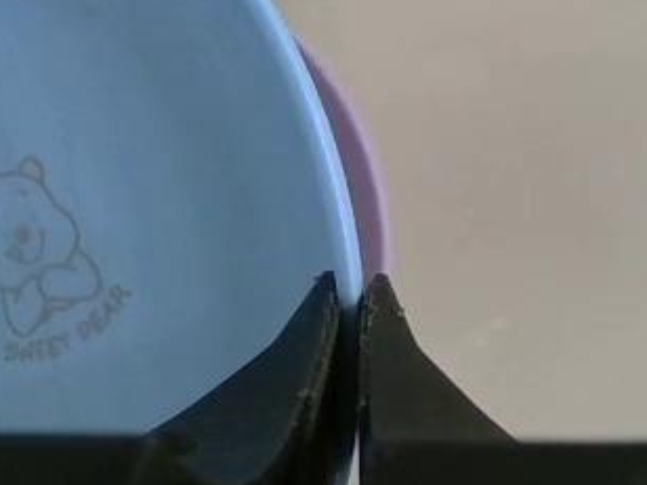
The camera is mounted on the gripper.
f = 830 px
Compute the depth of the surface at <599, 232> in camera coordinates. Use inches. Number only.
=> 17.1
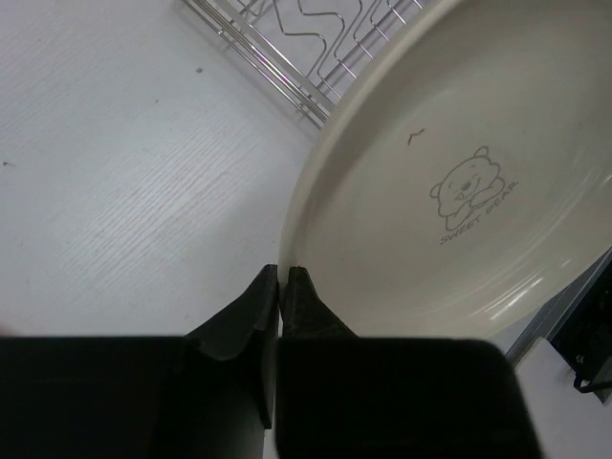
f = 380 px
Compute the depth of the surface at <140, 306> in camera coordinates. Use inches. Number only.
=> 14.5
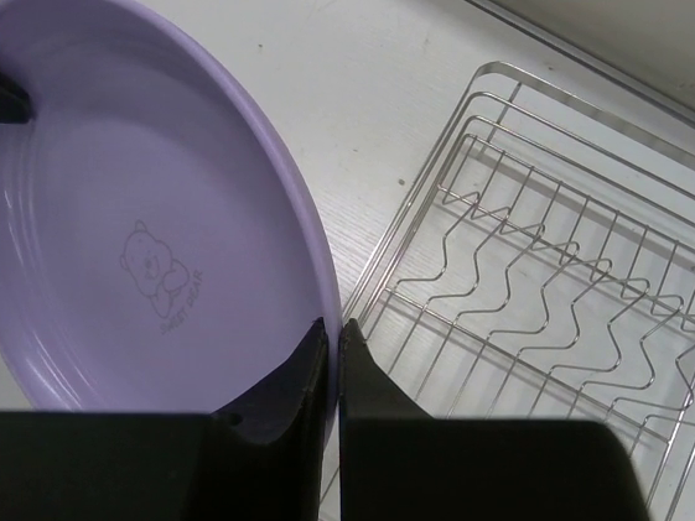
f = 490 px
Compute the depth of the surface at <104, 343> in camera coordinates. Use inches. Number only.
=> 8.6
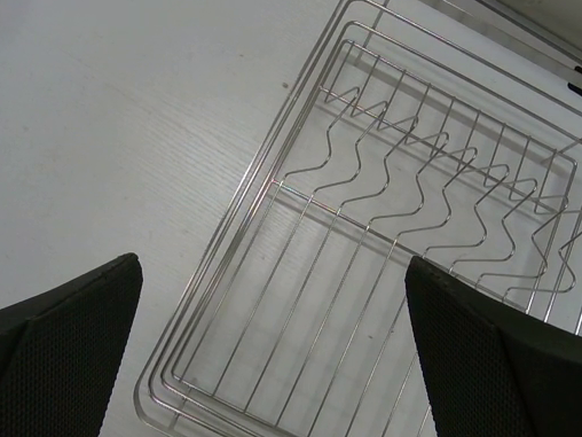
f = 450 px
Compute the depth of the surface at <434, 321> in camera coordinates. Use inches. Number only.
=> 4.7
